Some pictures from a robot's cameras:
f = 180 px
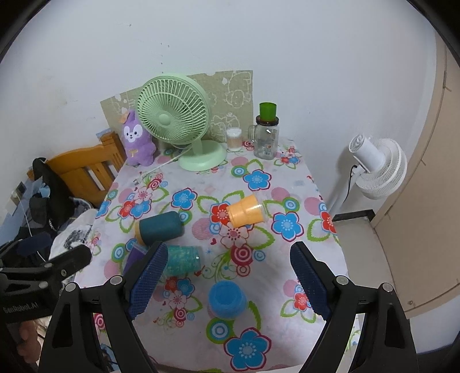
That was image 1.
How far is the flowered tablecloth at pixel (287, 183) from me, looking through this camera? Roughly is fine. 51 cm or so.
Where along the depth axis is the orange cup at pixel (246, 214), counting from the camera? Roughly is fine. Estimated at 38 cm.
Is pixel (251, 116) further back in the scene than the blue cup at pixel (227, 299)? yes
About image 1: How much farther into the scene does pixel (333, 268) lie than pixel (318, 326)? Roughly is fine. Something like 8 cm.
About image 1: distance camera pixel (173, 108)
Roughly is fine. Maybe 37 cm.
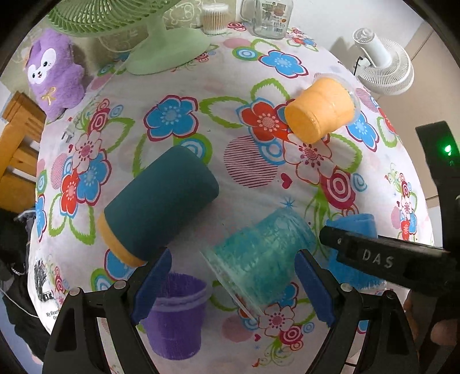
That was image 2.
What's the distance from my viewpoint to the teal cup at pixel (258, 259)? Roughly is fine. Its depth is about 11 cm.
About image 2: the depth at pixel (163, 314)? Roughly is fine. 10 cm from the camera.
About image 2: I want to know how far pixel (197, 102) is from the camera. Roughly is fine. About 21 cm.
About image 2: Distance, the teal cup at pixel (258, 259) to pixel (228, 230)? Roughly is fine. Straight line: 7 cm.
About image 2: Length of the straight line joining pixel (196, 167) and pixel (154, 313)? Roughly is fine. I'd say 12 cm.
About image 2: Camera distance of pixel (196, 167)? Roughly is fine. 14 cm.
